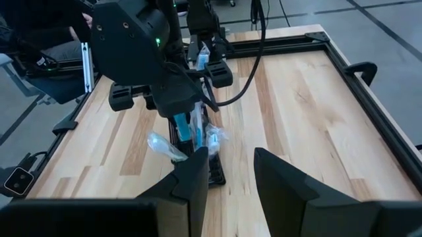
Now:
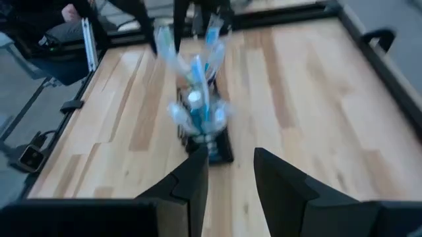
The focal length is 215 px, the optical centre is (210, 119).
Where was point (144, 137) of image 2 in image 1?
[136, 161]
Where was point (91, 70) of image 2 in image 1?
[87, 92]
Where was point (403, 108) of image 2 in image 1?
[386, 139]
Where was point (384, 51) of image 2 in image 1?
[367, 85]
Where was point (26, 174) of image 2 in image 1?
[11, 198]
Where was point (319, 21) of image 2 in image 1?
[307, 53]
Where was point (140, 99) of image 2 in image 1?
[134, 123]
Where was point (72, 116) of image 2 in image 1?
[65, 138]
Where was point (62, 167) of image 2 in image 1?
[49, 190]
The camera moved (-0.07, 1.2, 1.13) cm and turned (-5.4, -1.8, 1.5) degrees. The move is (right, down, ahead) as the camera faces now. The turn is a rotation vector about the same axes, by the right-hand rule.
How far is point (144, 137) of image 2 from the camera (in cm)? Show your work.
Match in image 1: (136, 161)
Lens distortion: small
Corrected for the turn = (136, 161) rotated by (5.4, 1.8, -1.5) degrees = (145, 142)
Disparity in y = 142 - 137 = 5 px, too small to triangulate
Depth ≈ 45.9 cm
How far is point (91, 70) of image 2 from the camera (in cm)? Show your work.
Match in image 1: (87, 92)
Lens distortion: small
Corrected for the turn = (87, 92) rotated by (5.4, 1.8, -1.5) degrees = (93, 75)
Disparity in y = 75 - 70 = 5 px, too small to triangulate
Depth ≈ 64.8 cm
